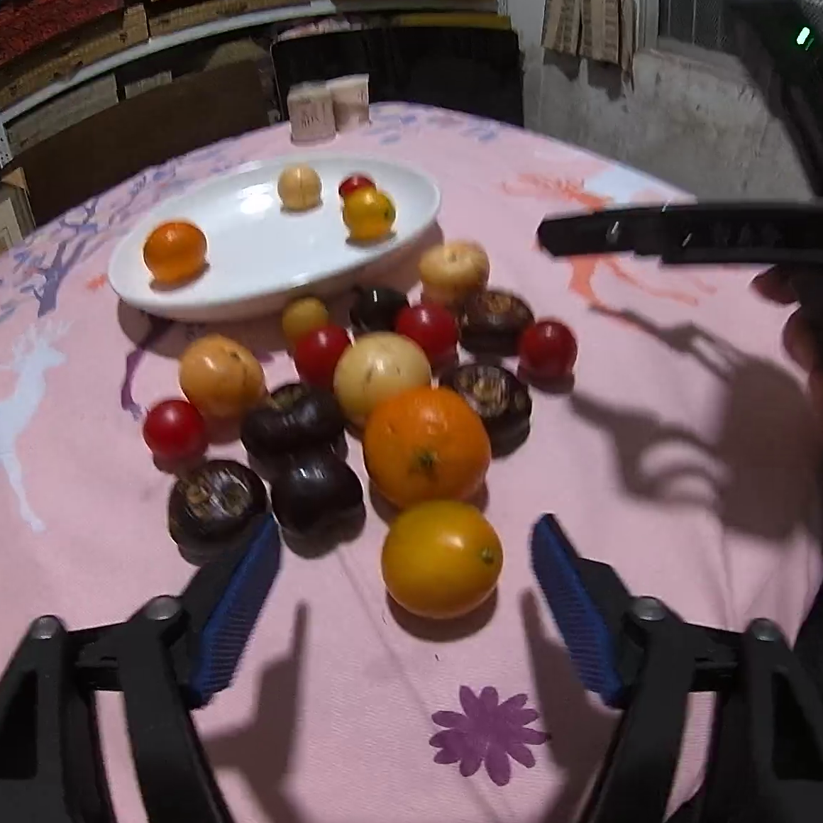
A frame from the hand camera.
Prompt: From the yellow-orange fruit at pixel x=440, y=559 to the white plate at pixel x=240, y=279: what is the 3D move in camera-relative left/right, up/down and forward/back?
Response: left by 122 millimetres; up by 133 millimetres; forward by 158 millimetres

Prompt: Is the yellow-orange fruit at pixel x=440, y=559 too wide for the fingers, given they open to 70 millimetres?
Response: no

